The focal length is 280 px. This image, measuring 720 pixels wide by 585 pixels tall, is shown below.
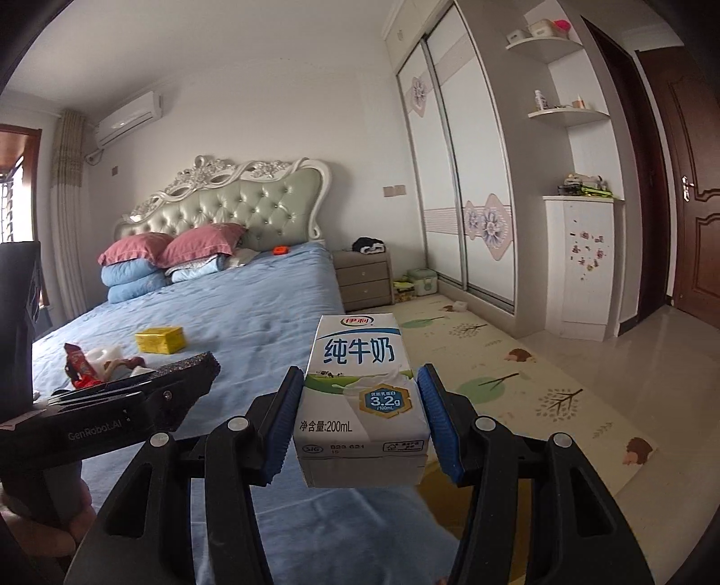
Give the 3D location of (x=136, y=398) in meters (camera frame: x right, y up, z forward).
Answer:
(-0.091, -0.039, 0.081)

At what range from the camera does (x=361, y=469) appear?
9.3cm

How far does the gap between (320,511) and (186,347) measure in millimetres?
426

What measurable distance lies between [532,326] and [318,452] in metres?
1.556

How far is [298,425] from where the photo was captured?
9.2cm

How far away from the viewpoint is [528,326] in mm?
1300

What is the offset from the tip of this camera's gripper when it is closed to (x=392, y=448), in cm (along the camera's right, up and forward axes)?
(1.1, -1.5, -4.0)

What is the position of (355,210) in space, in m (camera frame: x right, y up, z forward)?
(-0.026, 0.770, 2.227)

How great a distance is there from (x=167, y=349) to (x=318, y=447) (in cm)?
44.9

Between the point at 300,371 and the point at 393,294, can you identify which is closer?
the point at 300,371

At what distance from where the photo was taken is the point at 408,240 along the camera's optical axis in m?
2.362

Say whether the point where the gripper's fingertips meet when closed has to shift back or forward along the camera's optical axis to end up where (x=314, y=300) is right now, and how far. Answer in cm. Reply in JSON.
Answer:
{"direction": "forward", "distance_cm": 50.4}

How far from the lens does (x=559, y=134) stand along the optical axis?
1.016m

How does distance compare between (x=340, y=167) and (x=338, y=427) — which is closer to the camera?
(x=338, y=427)

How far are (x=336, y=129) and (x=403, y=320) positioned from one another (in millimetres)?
1670

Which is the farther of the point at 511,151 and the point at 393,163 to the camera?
the point at 393,163

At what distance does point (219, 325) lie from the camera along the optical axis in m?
0.536

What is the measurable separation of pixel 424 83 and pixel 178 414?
2268 millimetres

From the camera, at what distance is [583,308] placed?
3.529 feet

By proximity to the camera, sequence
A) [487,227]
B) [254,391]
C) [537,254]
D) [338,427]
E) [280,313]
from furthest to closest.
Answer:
[487,227]
[537,254]
[280,313]
[254,391]
[338,427]

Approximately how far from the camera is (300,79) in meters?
1.820

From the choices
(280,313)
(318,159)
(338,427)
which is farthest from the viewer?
(318,159)

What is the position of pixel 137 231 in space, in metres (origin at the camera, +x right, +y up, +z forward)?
(-1.995, 0.640, 1.840)

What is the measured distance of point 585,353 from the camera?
100.2 cm

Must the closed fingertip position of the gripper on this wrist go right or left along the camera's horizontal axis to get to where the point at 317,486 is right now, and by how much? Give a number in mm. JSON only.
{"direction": "left", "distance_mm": 18}

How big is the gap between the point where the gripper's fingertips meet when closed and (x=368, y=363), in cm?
0.8

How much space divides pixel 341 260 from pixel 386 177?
0.878 meters
